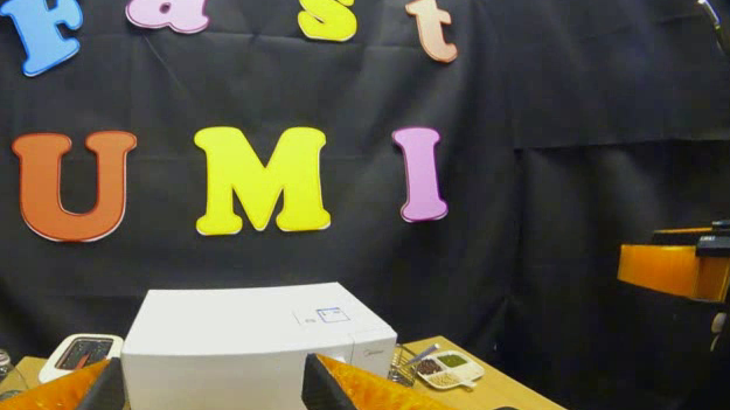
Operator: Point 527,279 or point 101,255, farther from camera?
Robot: point 527,279
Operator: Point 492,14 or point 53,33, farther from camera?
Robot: point 492,14
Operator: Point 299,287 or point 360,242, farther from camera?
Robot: point 360,242
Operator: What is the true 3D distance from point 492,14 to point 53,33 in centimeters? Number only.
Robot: 142
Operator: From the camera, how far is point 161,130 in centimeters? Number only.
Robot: 75
